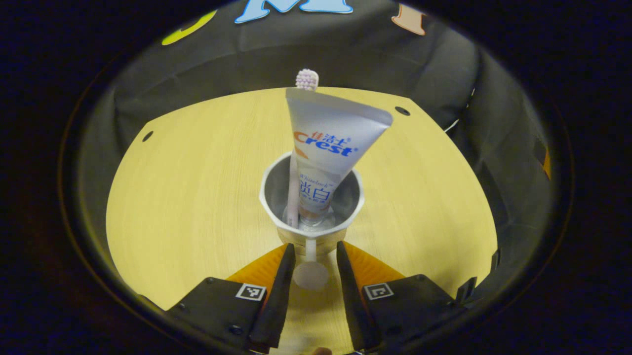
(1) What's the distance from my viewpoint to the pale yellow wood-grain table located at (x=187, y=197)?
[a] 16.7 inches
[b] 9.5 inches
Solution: b
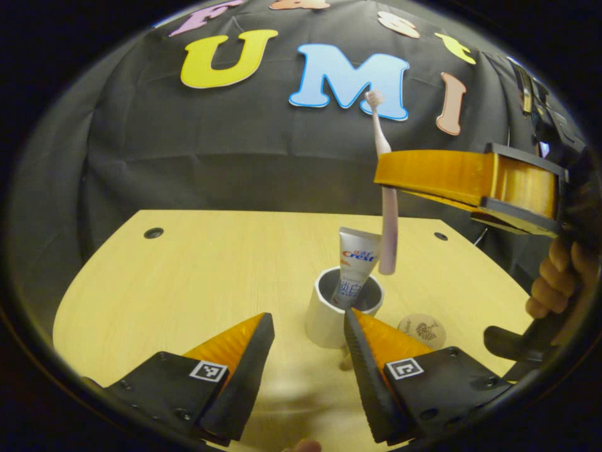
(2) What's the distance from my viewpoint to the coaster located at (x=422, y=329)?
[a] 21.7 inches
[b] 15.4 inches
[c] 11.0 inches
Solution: c
